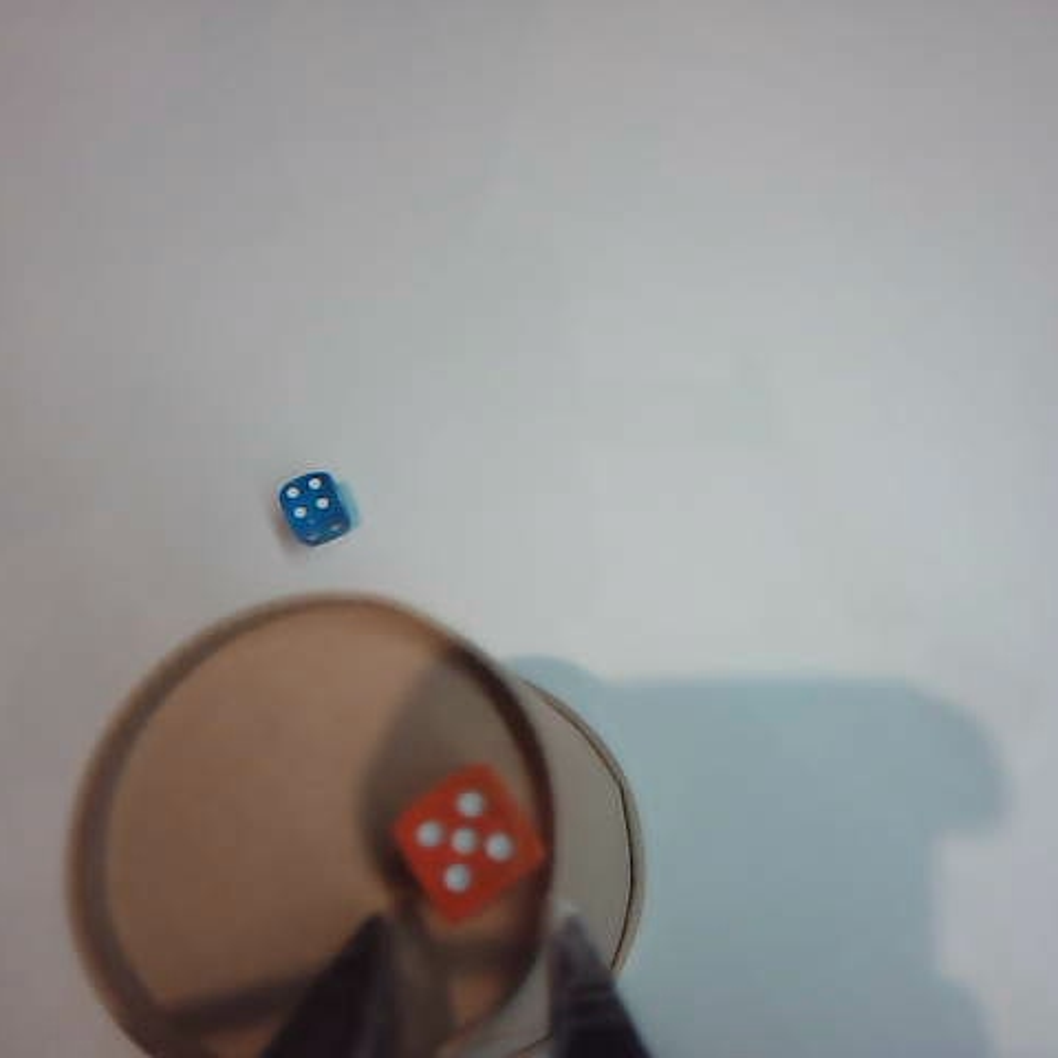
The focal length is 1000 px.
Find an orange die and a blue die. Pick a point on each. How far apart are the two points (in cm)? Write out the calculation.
Orange die: at (468, 843), depth ≈ 10.2 cm
Blue die: at (311, 501), depth ≈ 20.9 cm
Offset in the image plane ≈ 5.7 cm
Depth offset = 20.9 − 10.2 = 10.7 cm
Straight-line distance = √(offset in the image plane² + depth offset²) = √(5.7² + 10.7²) = 12.1 cm
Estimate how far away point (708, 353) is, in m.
0.229
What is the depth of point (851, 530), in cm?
21.3
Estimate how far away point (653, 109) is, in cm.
25.3
